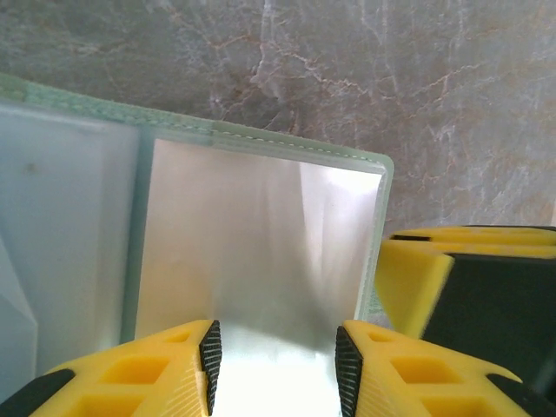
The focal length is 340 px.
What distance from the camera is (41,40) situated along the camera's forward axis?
76mm

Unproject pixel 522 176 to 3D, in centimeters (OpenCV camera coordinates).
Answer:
(24.4, -3.2, 33.3)

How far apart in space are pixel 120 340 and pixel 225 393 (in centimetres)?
4.1

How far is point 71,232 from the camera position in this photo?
0.259 ft

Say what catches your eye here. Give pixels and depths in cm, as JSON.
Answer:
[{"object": "sage-green card holder", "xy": [78, 217], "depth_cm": 7.9}]

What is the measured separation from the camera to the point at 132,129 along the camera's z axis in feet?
0.284

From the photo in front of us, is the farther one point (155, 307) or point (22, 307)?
point (155, 307)

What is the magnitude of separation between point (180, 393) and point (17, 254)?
4.7 centimetres

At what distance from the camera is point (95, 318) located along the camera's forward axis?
0.283 ft

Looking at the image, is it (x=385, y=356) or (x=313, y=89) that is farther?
(x=313, y=89)

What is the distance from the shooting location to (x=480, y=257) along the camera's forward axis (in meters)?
0.099

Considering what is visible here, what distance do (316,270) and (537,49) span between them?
1.050 feet

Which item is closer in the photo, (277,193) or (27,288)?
(27,288)

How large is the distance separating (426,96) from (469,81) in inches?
2.28

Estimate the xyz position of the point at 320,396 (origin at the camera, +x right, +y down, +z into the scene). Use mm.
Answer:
(18, 74, 134)

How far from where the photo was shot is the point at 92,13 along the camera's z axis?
3.18 inches

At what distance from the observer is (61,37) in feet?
0.255

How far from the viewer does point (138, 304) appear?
94 millimetres
